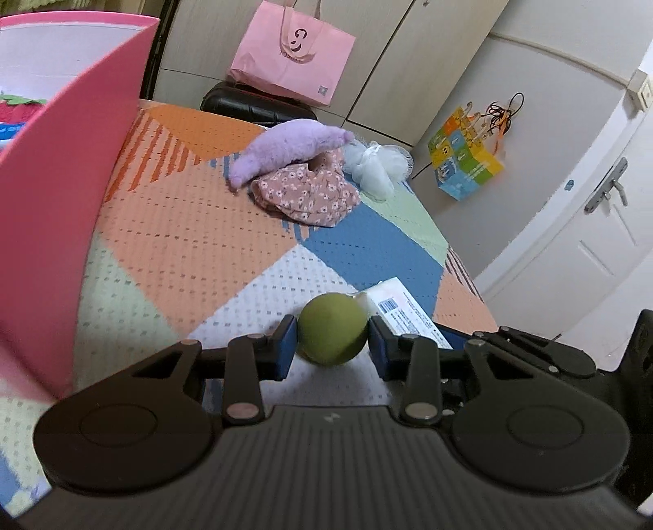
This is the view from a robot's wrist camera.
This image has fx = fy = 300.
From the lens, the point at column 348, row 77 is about 924 millimeters away.
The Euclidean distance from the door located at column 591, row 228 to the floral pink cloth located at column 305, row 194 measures 981 millimeters.
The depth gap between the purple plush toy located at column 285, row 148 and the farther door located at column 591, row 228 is 473 millimeters.
